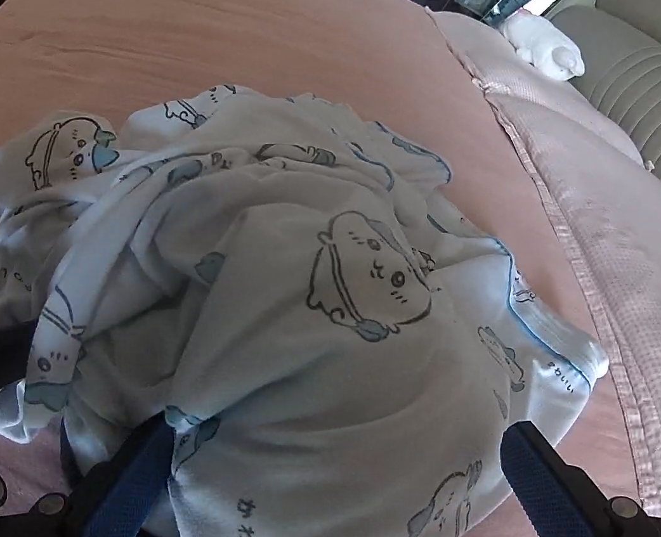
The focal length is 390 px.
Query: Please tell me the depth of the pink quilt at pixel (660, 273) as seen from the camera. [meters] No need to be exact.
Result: From the lens, the pink quilt at pixel (660, 273) is about 0.27 meters away.
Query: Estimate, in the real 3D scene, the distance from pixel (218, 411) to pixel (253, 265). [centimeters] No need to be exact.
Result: A string stretched from pixel (218, 411) to pixel (253, 265) would measure 4 centimeters.
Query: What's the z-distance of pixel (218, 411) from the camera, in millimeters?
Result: Looking through the camera, pixel (218, 411) is about 85 millimeters away.
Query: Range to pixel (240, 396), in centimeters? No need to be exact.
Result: Pixel (240, 396) has a depth from the camera of 8 centimeters.
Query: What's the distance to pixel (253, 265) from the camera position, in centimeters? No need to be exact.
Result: Seen from the camera, pixel (253, 265) lies at a depth of 10 centimeters.
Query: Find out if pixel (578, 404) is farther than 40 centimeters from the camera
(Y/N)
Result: N
